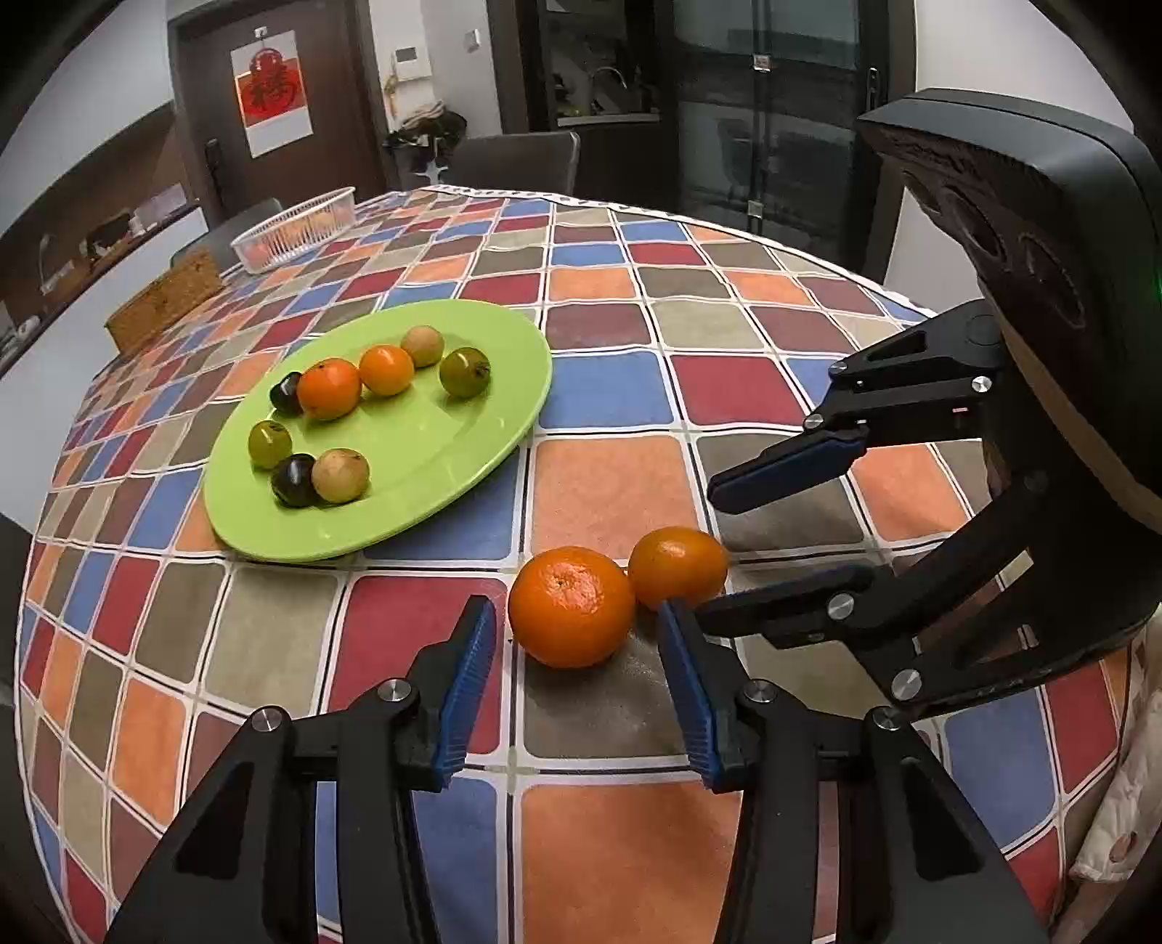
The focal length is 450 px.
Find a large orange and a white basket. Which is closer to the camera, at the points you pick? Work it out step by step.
Large orange: at (571, 601), depth ≈ 12.7 cm
White basket: at (317, 221), depth ≈ 57.7 cm
Comparison: 12.7 < 57.7
Closer: large orange
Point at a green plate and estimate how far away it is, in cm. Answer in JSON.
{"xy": [429, 447], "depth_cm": 21.4}
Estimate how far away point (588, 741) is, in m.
0.127
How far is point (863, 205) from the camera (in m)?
0.809
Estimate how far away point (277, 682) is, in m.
0.140
